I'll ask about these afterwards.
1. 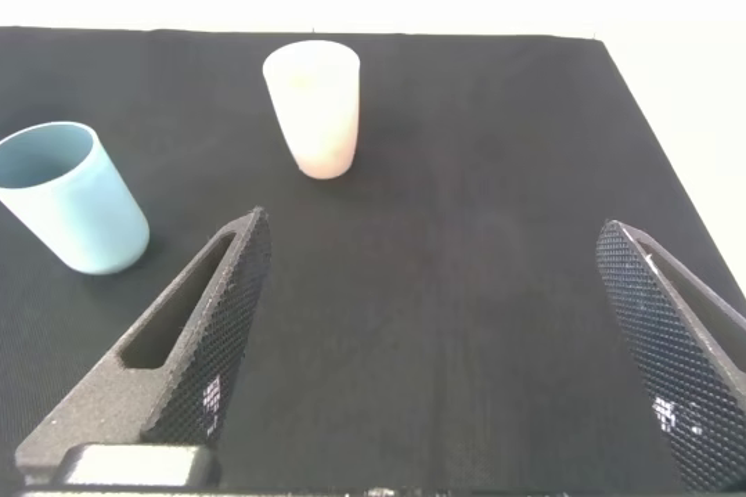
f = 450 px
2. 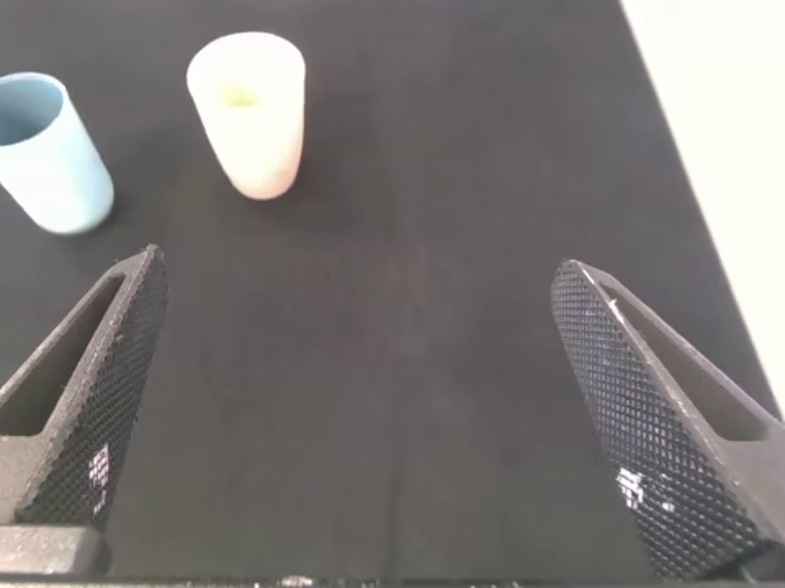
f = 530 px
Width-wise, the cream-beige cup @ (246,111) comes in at 7.1cm.
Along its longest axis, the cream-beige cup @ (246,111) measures 11.6cm.
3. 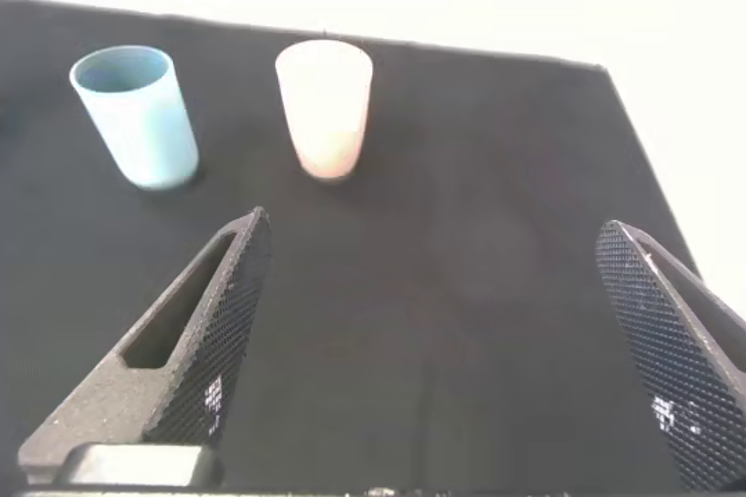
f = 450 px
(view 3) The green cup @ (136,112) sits 34.1cm from the camera.
